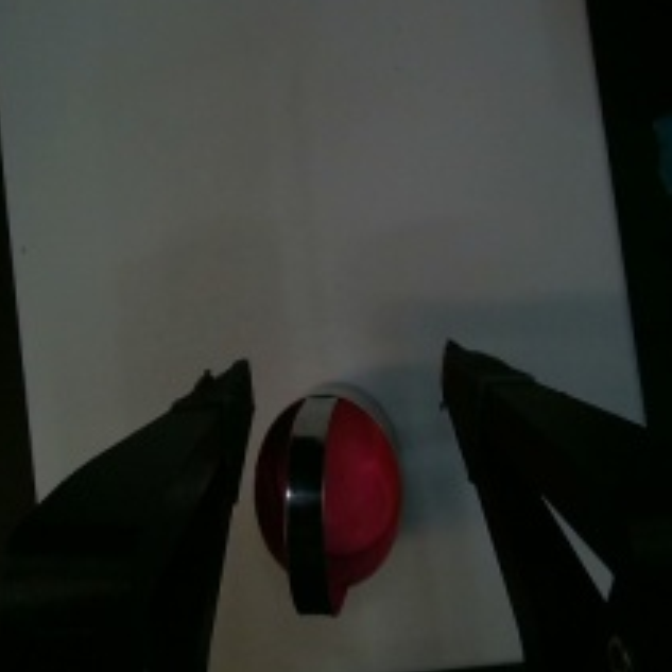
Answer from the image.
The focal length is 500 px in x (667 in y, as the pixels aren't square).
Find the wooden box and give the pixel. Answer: This photo doesn't show any wooden box.
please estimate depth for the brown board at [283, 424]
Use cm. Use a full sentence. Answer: I can't see the brown board here.
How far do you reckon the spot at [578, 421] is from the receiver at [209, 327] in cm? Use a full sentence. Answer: I can't spot any receiver.
Measure how far the spot at [230, 568] and the spot at [361, 593] are from each other. Use cm. Use a full sentence. Answer: Going straight from the spot at [230, 568] to the spot at [361, 593] covers 5.3 cm.
Find a white board. Give the pixel, then the depth in cm. Answer: [265, 138], 19.8 cm
